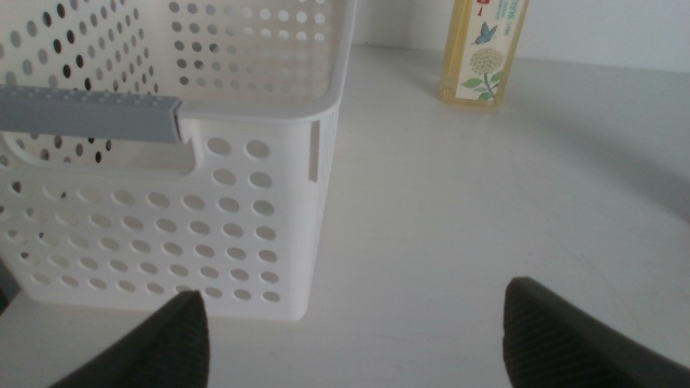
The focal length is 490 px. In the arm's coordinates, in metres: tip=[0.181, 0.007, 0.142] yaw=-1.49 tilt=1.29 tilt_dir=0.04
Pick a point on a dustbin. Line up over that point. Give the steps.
Dustbin: pixel (216, 162)
Spot straight below the gripper: below the picture
Error right in the picture ≈ -0.053 m
Error up in the picture ≈ 0.087 m
Picture right, in the arm's axes = (cos(yaw), sin(yaw)) = (cos(-1.49), sin(-1.49)) = (0.081, -0.997)
Picture up, in the arm's axes = (-sin(yaw), cos(yaw)) = (0.997, 0.081)
Move = error right · picture right + error up · picture up = -0.053 · (0.081, -0.997) + 0.087 · (0.997, 0.081) = (0.082, 0.060) m
Target = tip + move = (0.181, 0.007) + (0.082, 0.060) = (0.263, 0.067) m
Length of the move = √(0.082² + 0.060²) = 0.102 m
Lined up before the move (within 0.02 m)? 0.102 ≥ 0.02, so no
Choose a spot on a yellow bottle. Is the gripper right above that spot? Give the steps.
Yellow bottle: pixel (486, 54)
Spot straight below the gripper: below the picture
Error right in the picture ≈ 0.136 m
Error up in the picture ≈ 0.359 m
Picture right, in the arm's axes = (cos(yaw), sin(yaw)) = (cos(-1.49), sin(-1.49)) = (0.081, -0.997)
Picture up, in the arm's axes = (-sin(yaw), cos(yaw)) = (0.997, 0.081)
Move = error right · picture right + error up · picture up = 0.136 · (0.081, -0.997) + 0.359 · (0.997, 0.081) = (0.369, -0.107) m
Target = tip + move = (0.181, 0.007) + (0.369, -0.107) = (0.550, -0.100) m
Length of the move = √(0.369² + (-0.107)²) = 0.384 m
Lined up (within 0.02 m)? 0.384 ≥ 0.02, so no
